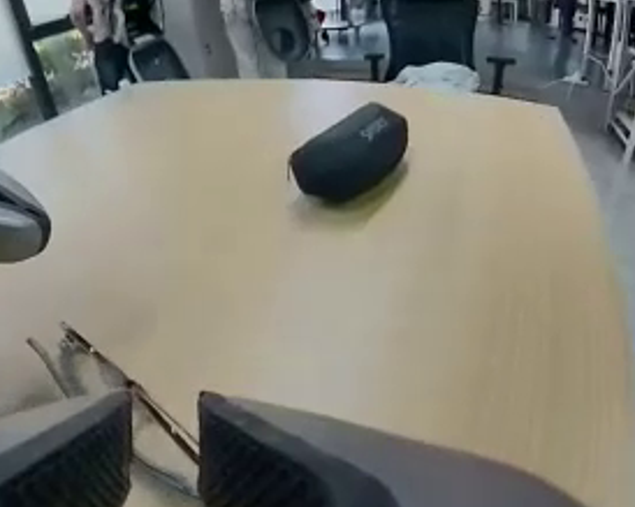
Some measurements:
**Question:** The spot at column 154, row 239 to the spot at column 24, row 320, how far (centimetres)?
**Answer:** 13.1

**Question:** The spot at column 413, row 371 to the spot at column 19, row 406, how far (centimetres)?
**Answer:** 23.3

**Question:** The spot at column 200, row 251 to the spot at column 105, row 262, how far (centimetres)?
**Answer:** 8.5

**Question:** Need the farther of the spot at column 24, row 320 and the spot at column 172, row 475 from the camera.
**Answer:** spot at column 24, row 320

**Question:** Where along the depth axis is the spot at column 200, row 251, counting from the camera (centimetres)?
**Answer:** 27.4

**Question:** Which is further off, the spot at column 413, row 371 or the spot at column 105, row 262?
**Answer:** spot at column 105, row 262

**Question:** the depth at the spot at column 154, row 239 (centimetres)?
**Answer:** 28.3

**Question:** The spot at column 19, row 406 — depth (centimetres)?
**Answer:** 15.2

